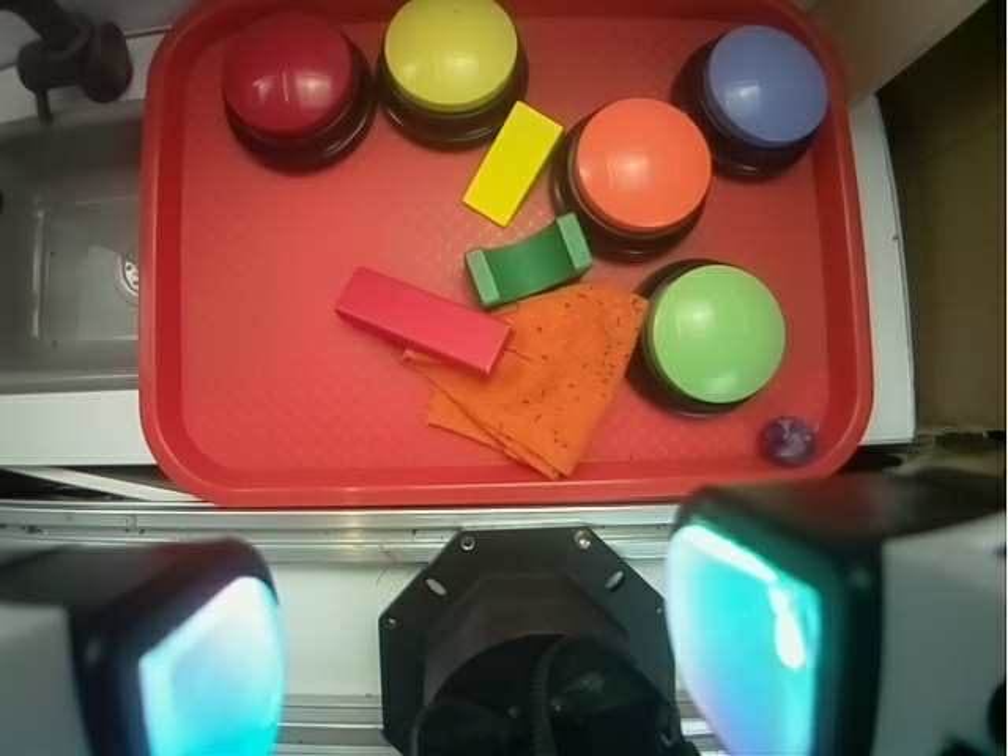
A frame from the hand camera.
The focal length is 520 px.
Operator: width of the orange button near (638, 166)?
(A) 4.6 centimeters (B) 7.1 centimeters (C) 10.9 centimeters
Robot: B
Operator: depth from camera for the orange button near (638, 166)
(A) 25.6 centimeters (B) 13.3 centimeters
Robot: A
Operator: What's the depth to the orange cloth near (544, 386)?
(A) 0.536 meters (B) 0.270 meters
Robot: B
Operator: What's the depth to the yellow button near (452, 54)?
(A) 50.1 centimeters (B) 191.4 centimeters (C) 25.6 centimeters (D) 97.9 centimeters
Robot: C
